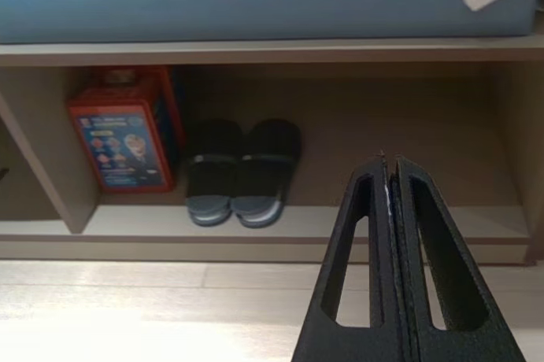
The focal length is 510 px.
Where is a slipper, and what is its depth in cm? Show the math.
Position in the image: (274, 145)
Opposite edges: (238, 165), (290, 181)
Span in pixels = sqrt((290 - 238)**2 + (181 - 165)**2) = 54 px
True span ~ 10.4 cm
Distance from the camera = focal length * true span / span in pixels = 510 * 10.4 / 54 = 98.2 cm
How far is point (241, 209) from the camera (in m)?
0.896
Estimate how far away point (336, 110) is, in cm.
112.9
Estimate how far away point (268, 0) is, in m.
0.621
